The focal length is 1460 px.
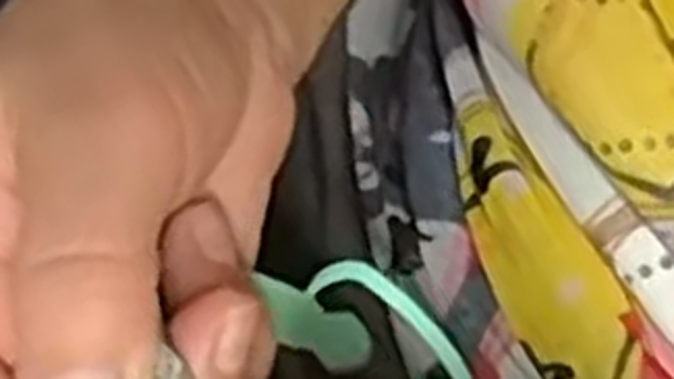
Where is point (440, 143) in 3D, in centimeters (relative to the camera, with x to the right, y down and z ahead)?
(2.8, -1.2, 39.7)

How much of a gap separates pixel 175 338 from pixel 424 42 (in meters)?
0.19

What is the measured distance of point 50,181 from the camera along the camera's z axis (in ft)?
0.72

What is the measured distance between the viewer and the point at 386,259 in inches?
16.64

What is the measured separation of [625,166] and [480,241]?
0.252 feet

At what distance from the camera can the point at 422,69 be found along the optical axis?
0.40 meters

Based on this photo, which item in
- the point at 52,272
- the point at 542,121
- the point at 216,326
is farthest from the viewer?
the point at 542,121

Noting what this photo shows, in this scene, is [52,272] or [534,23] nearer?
[52,272]

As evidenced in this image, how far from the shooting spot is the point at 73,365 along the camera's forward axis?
21.2 centimetres

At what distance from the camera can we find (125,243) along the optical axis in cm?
21.5

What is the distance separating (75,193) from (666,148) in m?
0.13

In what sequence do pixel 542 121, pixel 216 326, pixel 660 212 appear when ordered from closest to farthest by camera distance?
pixel 216 326 → pixel 660 212 → pixel 542 121

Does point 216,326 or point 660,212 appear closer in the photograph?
point 216,326

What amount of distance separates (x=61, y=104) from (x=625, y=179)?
0.13 m

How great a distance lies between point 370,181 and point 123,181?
225mm

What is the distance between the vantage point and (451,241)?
385 millimetres

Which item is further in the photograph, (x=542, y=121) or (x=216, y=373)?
(x=542, y=121)

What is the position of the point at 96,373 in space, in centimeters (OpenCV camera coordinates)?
(-3.5, 2.7, 21.3)

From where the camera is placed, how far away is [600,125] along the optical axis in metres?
0.31

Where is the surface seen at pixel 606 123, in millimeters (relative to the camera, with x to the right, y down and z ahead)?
(57, -14, 307)

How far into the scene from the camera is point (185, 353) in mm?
231

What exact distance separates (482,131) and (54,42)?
0.514 ft

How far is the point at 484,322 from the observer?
37.3 cm
